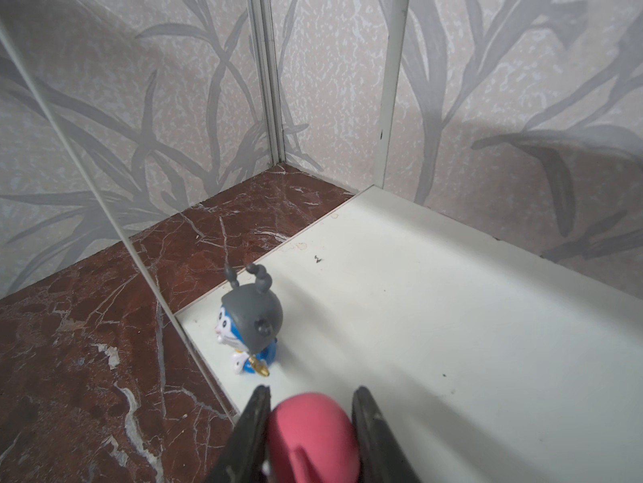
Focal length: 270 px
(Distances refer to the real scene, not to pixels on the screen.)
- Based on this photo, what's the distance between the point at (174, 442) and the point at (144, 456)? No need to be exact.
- 27 millimetres
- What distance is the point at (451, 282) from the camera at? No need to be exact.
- 176 millimetres
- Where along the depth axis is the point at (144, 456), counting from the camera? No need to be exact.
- 243 millimetres
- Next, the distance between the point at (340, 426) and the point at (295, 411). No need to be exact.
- 13 millimetres
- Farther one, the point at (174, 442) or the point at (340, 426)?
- the point at (174, 442)
